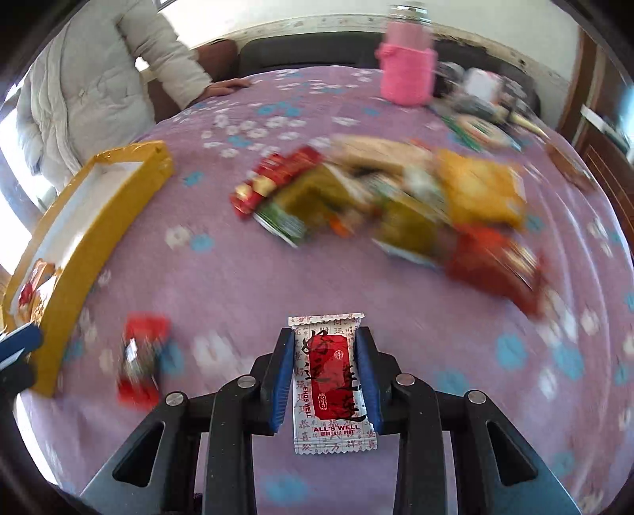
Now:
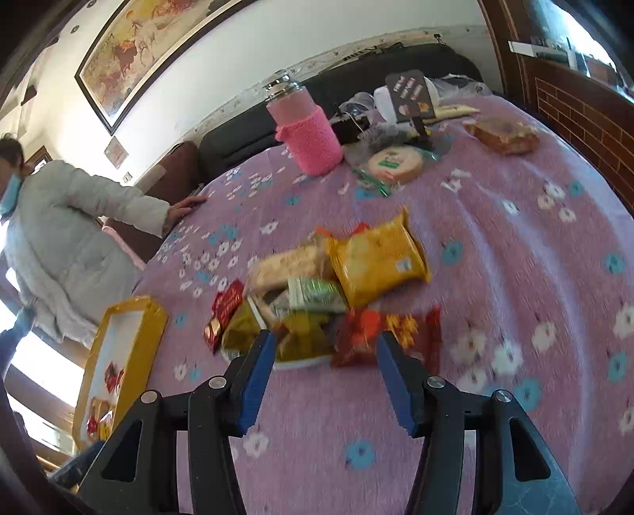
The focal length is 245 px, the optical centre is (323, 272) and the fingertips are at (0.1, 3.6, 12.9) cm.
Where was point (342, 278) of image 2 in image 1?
[457, 190]
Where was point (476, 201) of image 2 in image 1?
[551, 198]
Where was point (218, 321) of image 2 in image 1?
[271, 180]
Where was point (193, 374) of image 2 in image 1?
[201, 241]
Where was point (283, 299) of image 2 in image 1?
[380, 181]
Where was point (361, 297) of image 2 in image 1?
[468, 217]
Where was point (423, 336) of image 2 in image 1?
[533, 274]
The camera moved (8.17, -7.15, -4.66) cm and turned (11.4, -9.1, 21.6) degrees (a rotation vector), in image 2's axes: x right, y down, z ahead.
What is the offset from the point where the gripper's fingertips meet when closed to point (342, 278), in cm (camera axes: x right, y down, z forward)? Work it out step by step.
Same point in image 1: (457, 190)
Lens distortion: too large to triangulate
Depth by eye ≈ 19.8 cm
Right of the camera = (x − centre x) × depth / focal length = (342 − 323) × 19.8 / 245 = 1.5 cm
Down from the camera = (y − centre y) × depth / focal length = (278 − 272) × 19.8 / 245 = 0.5 cm
From the fingertips = (right, down, depth) − fingertips = (1.5, 0.5, 19.8) − (0.1, 3.6, 12.9) = (1.4, -3.1, 6.9) cm
Between the fingers? no
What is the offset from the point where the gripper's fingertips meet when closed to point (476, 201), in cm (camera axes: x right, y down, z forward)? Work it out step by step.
Same point in image 1: (551, 198)
Lens distortion: too large to triangulate
Depth by eye ≈ 20.2 cm
Right of the camera ≈ 15.2 cm
Down from the camera ≈ -7.1 cm
From the fingertips = (right, down, depth) − fingertips = (15.2, -7.1, 20.2) − (0.1, 3.6, 12.9) = (15.1, -10.7, 7.3) cm
Between the fingers? no
